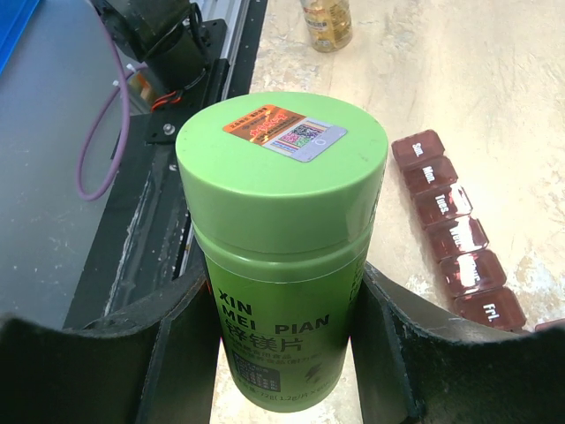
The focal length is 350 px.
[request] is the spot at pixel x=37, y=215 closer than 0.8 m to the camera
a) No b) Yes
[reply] b
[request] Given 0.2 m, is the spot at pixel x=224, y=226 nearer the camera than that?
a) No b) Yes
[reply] b
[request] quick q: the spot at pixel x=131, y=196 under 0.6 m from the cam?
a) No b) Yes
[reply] b
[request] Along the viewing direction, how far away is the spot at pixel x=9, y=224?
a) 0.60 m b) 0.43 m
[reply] b
